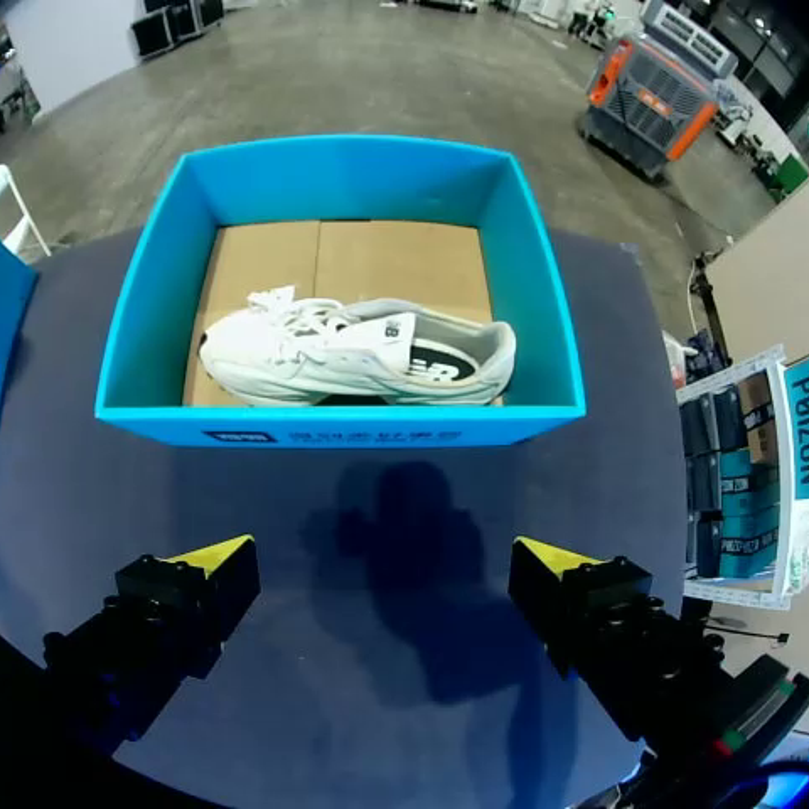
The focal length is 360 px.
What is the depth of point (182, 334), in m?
0.343
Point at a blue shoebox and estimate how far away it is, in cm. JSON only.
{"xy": [322, 177], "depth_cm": 33.5}
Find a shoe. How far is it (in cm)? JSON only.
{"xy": [285, 353], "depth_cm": 27.8}
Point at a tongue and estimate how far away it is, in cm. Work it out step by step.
Position in the image: (386, 336)
Edge pixels: (336, 342), (410, 342)
Size in pixels = 410 - 336 = 74 px
True size ~ 5.7 cm
Distance = focal length * true size / size in pixels = 360 * 5.7 / 74 = 27.7 cm
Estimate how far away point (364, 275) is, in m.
0.395
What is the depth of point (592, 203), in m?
1.562
